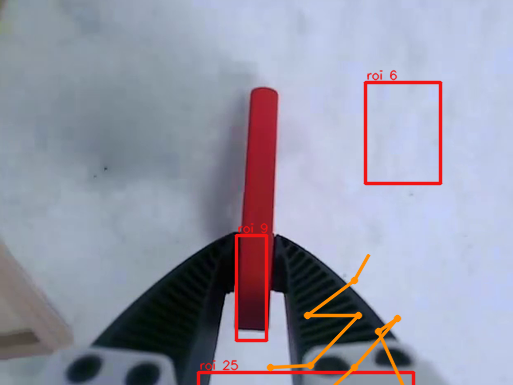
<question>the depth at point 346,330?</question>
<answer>0.086 metres</answer>
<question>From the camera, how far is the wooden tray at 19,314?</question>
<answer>0.186 metres</answer>
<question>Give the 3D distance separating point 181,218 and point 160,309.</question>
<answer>0.062 metres</answer>
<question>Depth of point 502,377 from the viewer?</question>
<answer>0.181 metres</answer>
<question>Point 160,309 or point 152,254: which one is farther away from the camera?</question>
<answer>point 152,254</answer>
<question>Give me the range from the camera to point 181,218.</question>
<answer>0.151 metres</answer>
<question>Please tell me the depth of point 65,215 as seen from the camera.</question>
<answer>0.155 metres</answer>
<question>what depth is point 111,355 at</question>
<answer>0.074 metres</answer>
